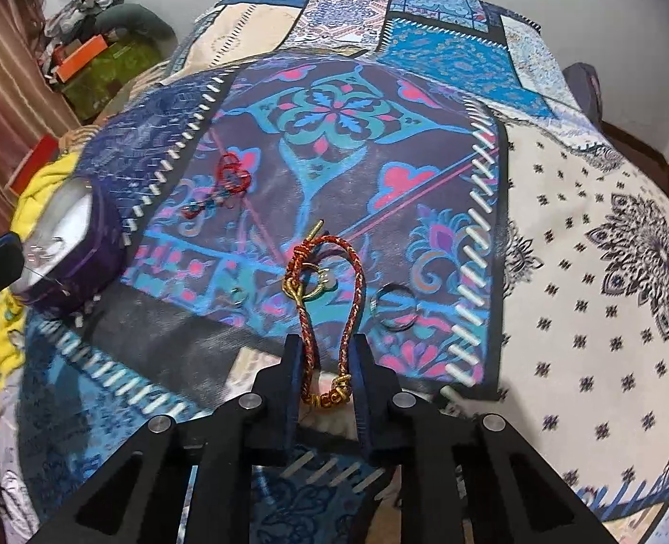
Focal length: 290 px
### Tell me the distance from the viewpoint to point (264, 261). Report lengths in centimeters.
Around 14.4cm

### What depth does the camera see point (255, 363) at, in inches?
Around 4.7in

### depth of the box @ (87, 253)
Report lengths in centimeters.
Around 11.6cm

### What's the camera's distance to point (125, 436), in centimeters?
Around 9.7cm

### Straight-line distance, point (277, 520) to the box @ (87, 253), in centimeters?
Around 15.7cm

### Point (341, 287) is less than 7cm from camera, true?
No

